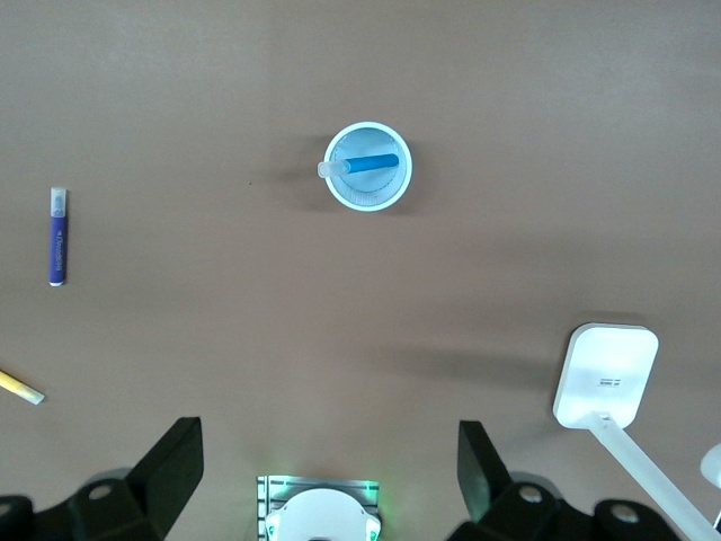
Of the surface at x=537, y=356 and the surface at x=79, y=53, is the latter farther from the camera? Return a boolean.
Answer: False
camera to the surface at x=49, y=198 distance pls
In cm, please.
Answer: Approximately 54.9cm.
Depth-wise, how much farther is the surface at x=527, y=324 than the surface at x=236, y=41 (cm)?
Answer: Approximately 11.7cm.
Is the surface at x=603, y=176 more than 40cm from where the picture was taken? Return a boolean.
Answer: True
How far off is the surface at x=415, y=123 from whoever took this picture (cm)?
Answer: Approximately 52.2cm.
